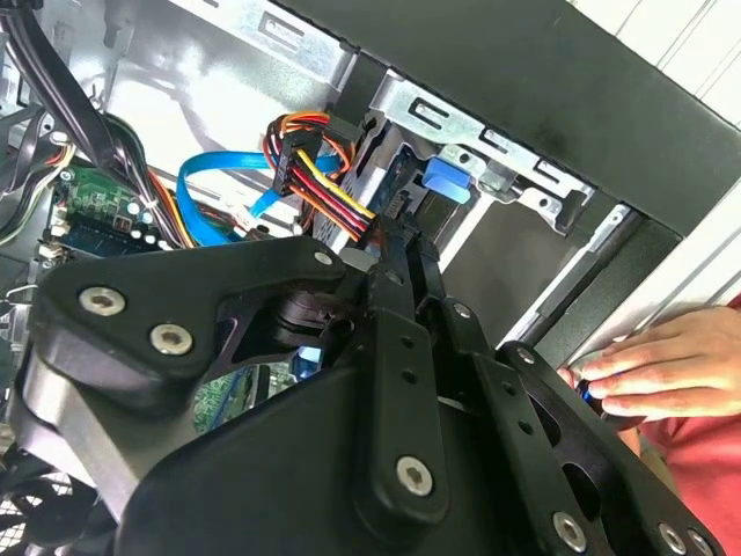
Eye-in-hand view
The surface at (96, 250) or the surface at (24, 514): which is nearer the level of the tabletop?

The surface at (96, 250)

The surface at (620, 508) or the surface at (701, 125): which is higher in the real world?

The surface at (620, 508)

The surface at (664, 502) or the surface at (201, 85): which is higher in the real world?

The surface at (664, 502)

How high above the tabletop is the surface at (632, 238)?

17.6 cm

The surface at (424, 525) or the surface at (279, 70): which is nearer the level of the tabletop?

The surface at (279, 70)

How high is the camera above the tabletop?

31.1 cm

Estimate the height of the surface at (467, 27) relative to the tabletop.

17.6 cm

